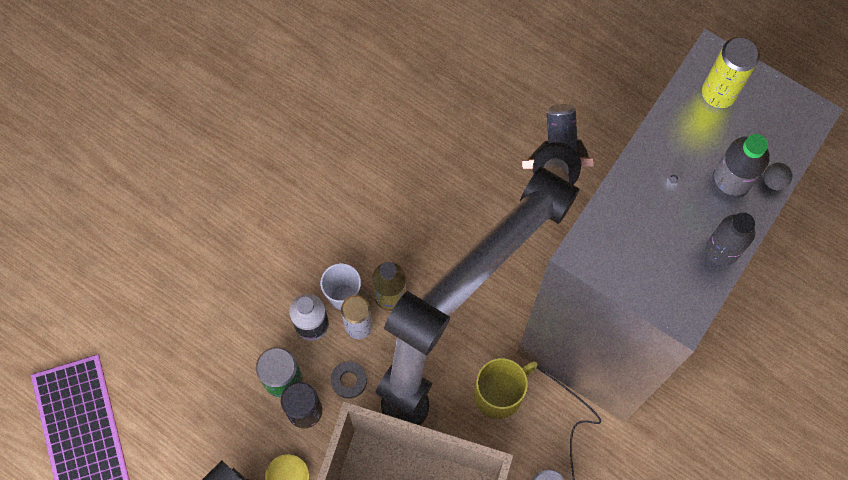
- depth of pixel (273, 389): 2.22m
- lens-to-can at (357, 317) distance: 2.21m
- viewer distance to the bottle at (741, 166): 1.67m
- straight-line distance the bottle at (741, 166) to pixel (273, 389): 0.97m
